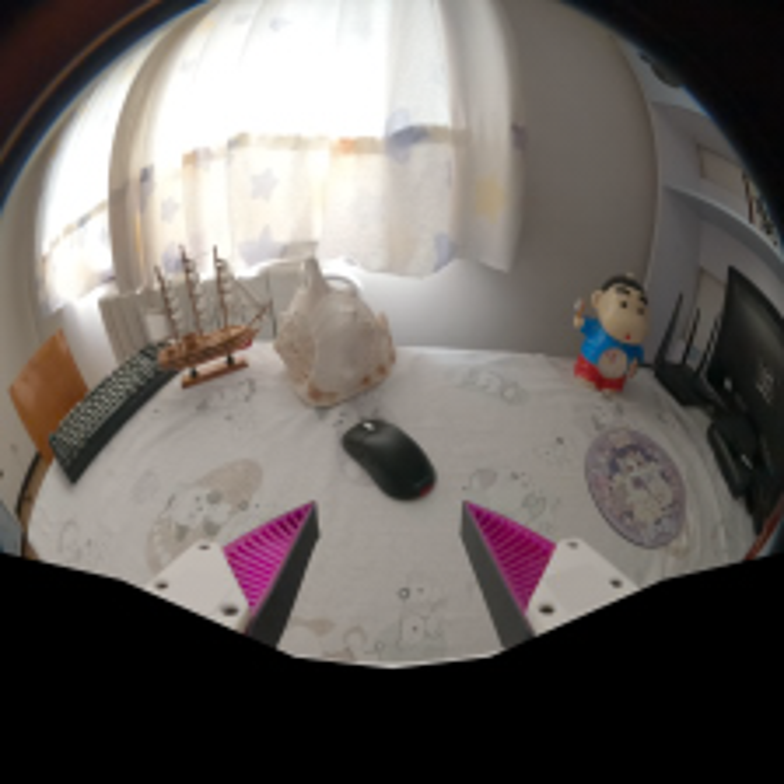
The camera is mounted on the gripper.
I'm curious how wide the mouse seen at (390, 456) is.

0.061 meters

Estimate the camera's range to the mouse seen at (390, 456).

0.339 meters

